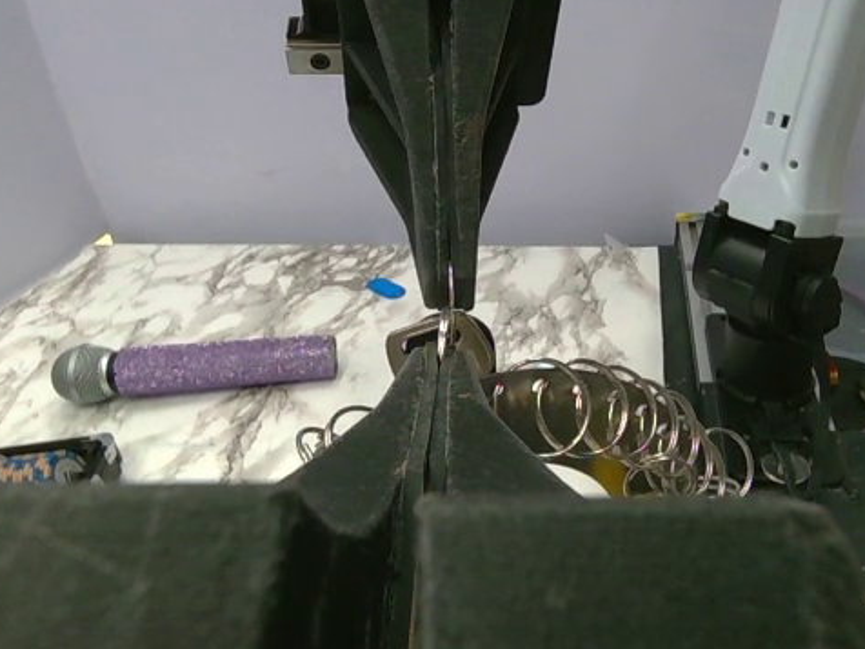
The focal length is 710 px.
Query: I'm curious how wide the purple microphone located at (89, 375) is. I need it in mm.
Result: ~40 mm
